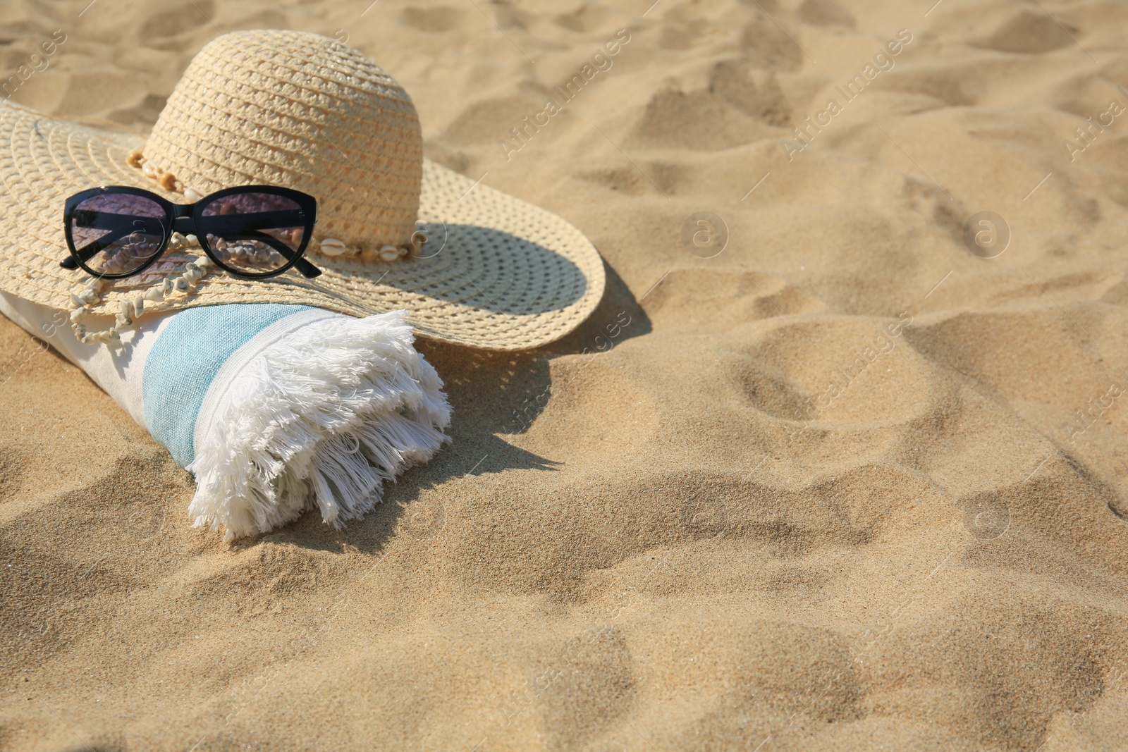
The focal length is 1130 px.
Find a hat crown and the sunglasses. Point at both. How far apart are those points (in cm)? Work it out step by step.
Hat crown: at (298, 132), depth ≈ 71.1 cm
Sunglasses: at (212, 219), depth ≈ 66.1 cm
Offset in the image plane ≈ 7.3 cm
Depth offset = 71.1 − 66.1 = 5.0 cm
Straight-line distance = √(offset in the image plane² + depth offset²) = √(7.3² + 5.0²) = 8.8 cm
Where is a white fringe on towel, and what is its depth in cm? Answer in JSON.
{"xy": [317, 426], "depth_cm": 60.7}
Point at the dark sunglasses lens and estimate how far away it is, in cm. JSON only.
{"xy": [254, 230], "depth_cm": 67.0}
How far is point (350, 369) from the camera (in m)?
0.62
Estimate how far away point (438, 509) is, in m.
0.62
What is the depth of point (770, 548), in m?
0.63
